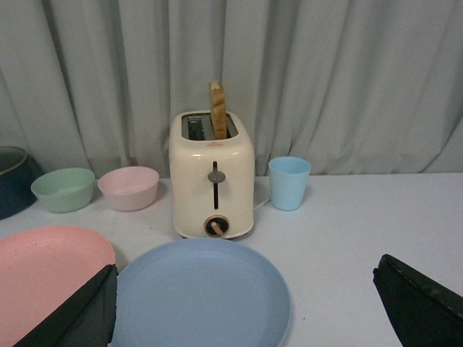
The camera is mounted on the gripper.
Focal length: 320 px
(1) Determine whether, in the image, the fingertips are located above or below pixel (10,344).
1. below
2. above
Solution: 2.
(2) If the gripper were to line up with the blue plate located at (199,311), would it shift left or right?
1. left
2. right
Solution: 1.
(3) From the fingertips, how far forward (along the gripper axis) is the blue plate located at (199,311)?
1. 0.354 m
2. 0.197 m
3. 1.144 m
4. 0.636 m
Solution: 2.
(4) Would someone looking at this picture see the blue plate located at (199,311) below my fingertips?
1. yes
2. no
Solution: 1.
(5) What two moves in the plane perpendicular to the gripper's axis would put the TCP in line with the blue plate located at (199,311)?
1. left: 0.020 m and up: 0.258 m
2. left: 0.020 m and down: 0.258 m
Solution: 2.
